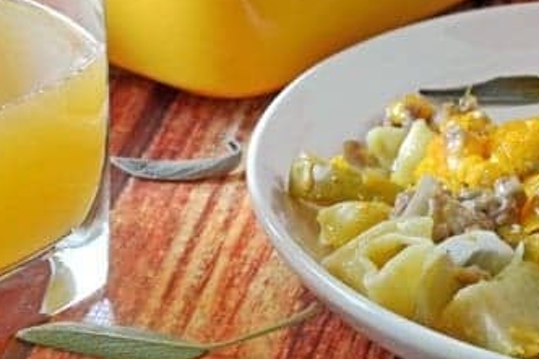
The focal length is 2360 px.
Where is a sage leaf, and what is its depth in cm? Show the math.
Location: (137, 340)
Edges: (17, 337), (319, 307)
Span in the image = √((319 − 17)² + (337 − 307)²) = 303 px
True span ≈ 8.9 cm
Depth = focal length × true span / span in the image = 2360 × 8.9 / 303 = 69.3 cm
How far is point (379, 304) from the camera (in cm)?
66.8
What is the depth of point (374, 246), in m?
0.687
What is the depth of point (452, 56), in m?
0.828
